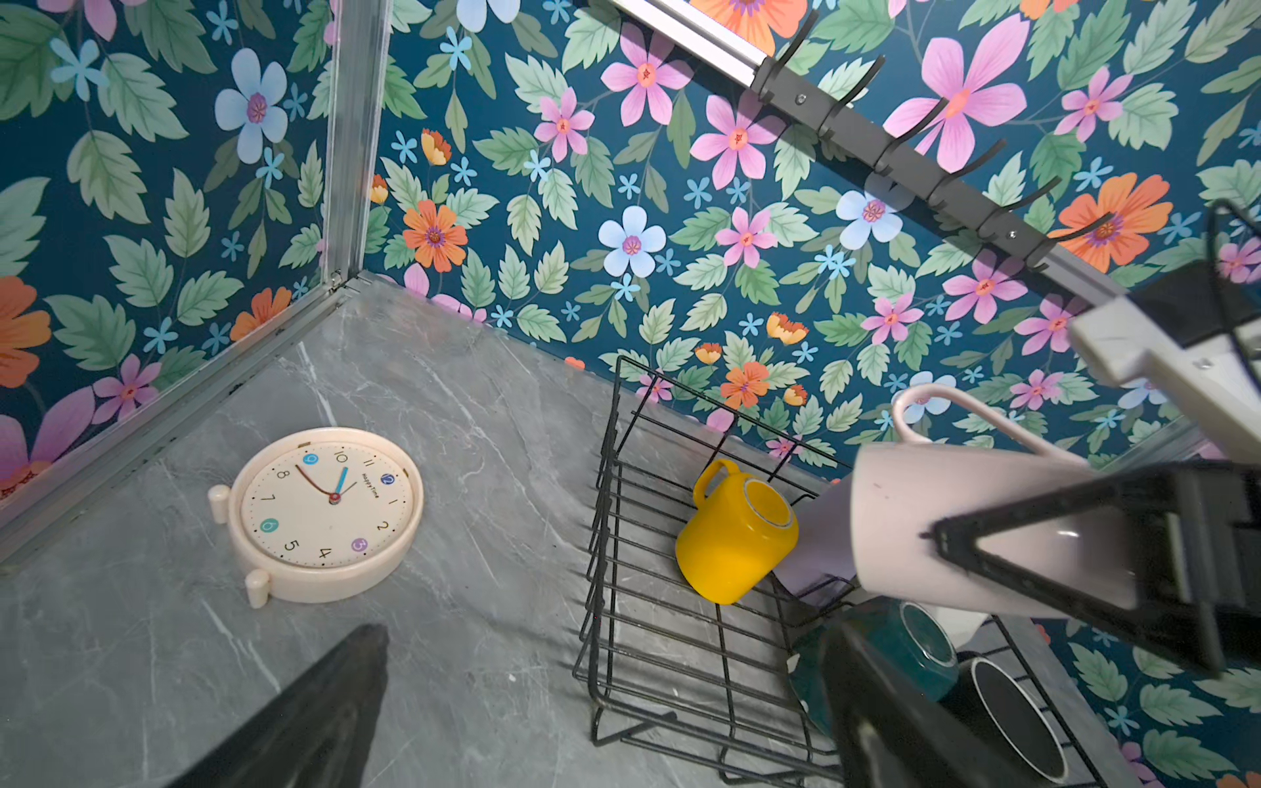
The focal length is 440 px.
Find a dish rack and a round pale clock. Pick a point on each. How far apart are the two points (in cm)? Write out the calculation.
Dish rack: pixel (680, 666), depth ≈ 39.0 cm
Round pale clock: pixel (321, 504), depth ≈ 32.7 cm
Gap across the image ≈ 31.4 cm
Depth gap = 39.0 − 32.7 = 6.3 cm
Total distance = √(gap across the image² + depth gap²) = √(31.4² + 6.3²) = 32.0 cm
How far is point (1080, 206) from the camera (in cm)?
51.3
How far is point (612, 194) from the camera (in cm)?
55.7
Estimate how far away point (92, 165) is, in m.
0.294
